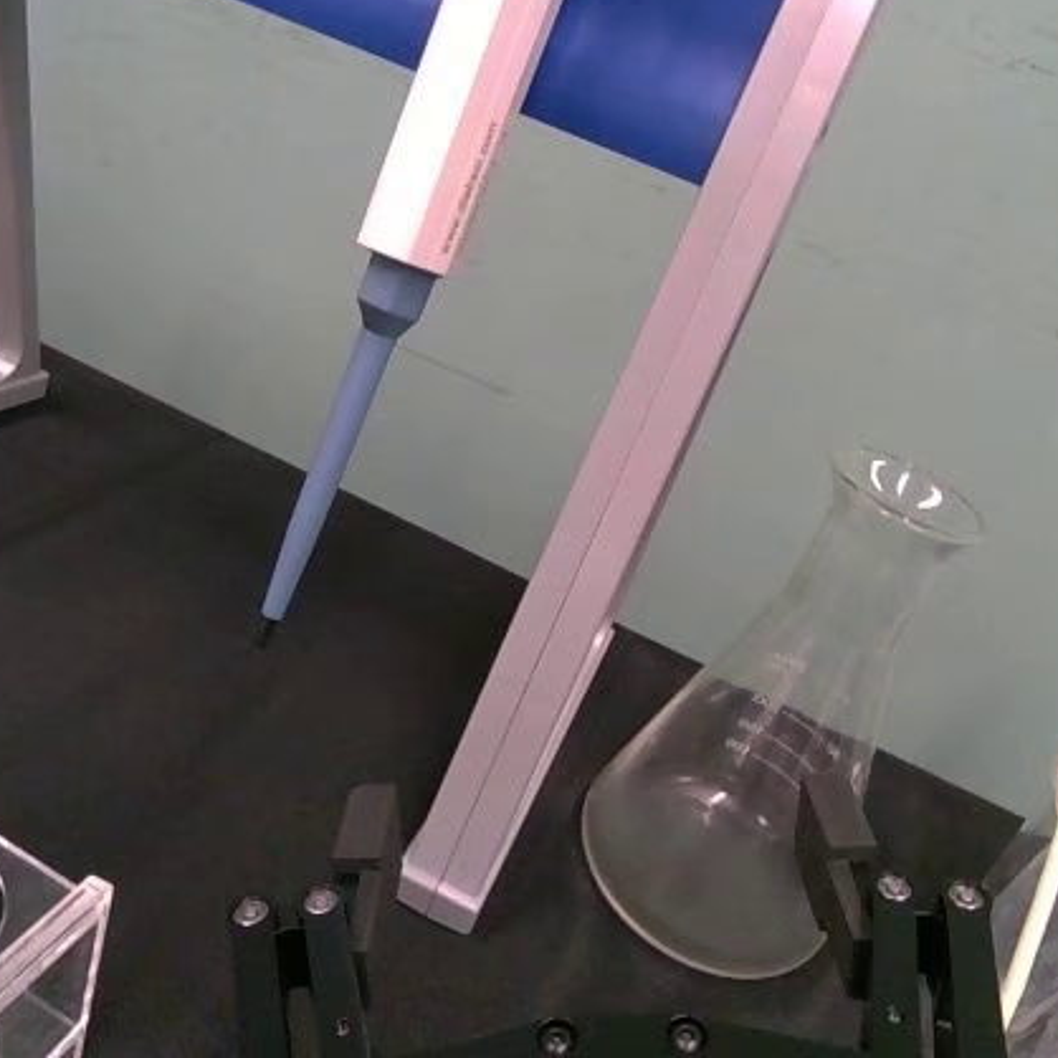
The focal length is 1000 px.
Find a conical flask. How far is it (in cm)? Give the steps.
Pixel: (694, 806)
Endpoints: (670, 955), (867, 450)
Size in the image = √((867 - 670)² + (955 - 450)²) = 542 px
Physical size ≈ 15.5 cm
Depth = focal length · physical size / size in the image = 1000 · 15.5 / 542 = 28.6 cm
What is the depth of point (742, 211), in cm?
23.8
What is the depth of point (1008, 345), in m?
0.589
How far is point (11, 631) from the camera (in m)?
0.321
